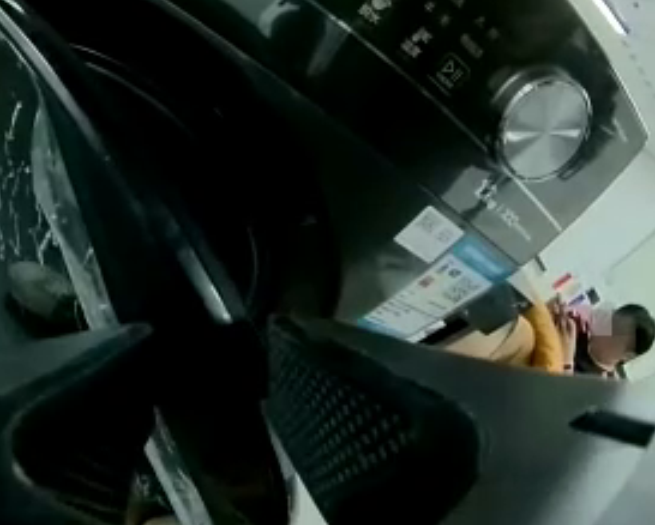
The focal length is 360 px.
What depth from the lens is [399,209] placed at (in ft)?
0.79

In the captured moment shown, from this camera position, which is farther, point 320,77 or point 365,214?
point 365,214

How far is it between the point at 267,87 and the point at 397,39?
2.91 inches

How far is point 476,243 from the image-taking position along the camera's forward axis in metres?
0.27

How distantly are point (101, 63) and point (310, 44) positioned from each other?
13.4 cm

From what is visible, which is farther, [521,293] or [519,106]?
[521,293]

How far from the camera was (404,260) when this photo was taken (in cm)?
27.2

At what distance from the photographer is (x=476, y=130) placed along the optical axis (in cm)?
20.6

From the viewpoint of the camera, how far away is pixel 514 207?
0.823ft

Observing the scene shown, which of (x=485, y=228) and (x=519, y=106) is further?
(x=485, y=228)

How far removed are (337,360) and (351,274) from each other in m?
0.20

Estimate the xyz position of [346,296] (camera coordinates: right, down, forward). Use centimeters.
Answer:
(1.5, 2.6, 29.4)

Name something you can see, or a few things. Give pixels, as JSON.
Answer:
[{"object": "door", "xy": [87, 183]}]

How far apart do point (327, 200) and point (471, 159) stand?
0.09 metres

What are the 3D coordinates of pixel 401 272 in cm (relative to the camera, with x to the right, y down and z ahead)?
(5.4, 0.8, 28.0)

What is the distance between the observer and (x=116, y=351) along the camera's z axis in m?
0.07

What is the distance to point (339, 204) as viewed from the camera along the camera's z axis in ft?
0.77

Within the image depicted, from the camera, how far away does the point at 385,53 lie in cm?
17.1
